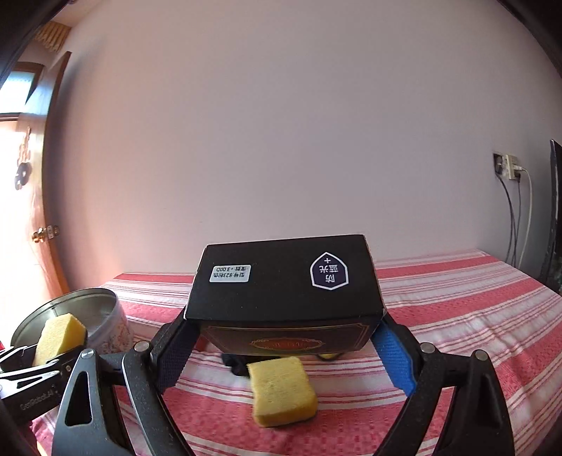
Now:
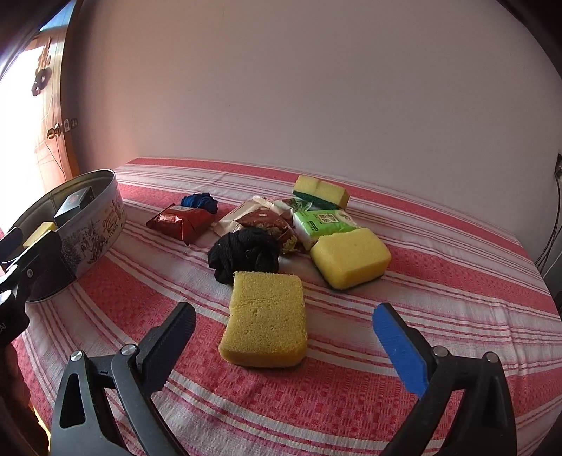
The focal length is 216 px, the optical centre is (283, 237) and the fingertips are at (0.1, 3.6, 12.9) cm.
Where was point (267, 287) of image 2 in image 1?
[275, 369]
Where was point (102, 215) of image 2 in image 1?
[116, 331]
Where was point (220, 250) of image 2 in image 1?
[229, 351]
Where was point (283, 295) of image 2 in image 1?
[288, 371]
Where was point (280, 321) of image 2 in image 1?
[291, 388]
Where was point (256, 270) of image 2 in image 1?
[263, 359]
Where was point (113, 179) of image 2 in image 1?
[117, 299]
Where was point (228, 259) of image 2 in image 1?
[239, 356]
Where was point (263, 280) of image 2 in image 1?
[270, 365]
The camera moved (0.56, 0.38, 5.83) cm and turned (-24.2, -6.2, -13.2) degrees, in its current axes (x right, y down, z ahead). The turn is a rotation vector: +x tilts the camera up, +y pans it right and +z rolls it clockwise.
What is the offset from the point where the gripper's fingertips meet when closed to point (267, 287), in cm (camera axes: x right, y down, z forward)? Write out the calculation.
Same point in image 1: (275, 369)
Lens distortion: too large to triangulate
Depth ≈ 14.1 cm
Right of the camera = (x − centre x) × depth ÷ focal length = (267 − 283) × 14.1 ÷ 216 = -1.0 cm
Down from the camera = (y − centre y) × depth ÷ focal length = (287 − 237) × 14.1 ÷ 216 = 3.3 cm
From the fingertips = (right, down, depth) − fingertips = (-1.0, 3.3, 14.1) − (0.1, 3.6, 12.9) = (-1.1, -0.3, 1.2) cm
Between the fingers? maybe
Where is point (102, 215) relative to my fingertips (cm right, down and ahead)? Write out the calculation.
Same point in image 1: (116, 331)
Lens distortion: large, but it has little effect on this depth
With the camera's turn undone = (116, 331) rotated by (24.2, 6.2, 13.2) degrees = (153, 200)
Disparity in x = 153 − 102 = 51 px
Pixels from centre = 153 − 283 = -130 px
Depth = (focal length × move right − pixels from centre × move ahead) ÷ disparity = (216 × 0.56 − (-130) × 5.83) ÷ 51 = (120.96 − (-757.9)) ÷ 51 = 878.86 ÷ 51 = 17.2 cm
Right of the camera ≈ -19.9 cm
Down from the camera ≈ -2.4 cm
From the fingertips = (right, down, depth) − fingertips = (-19.9, -2.4, 17.2) − (0.1, 3.6, 12.9) = (-20.0, -6.0, 4.3) cm
Between the fingers? no
